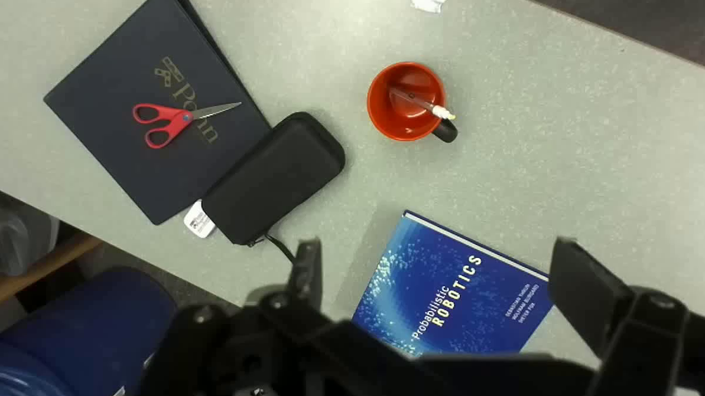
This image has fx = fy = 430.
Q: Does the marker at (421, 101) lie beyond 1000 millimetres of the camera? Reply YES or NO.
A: NO.
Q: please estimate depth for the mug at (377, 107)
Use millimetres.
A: 539 millimetres.
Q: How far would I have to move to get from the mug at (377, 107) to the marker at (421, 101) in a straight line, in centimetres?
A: 5.7 centimetres.
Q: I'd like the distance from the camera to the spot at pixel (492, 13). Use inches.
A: 20.2 inches.
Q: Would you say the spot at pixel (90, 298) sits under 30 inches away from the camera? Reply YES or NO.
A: NO.
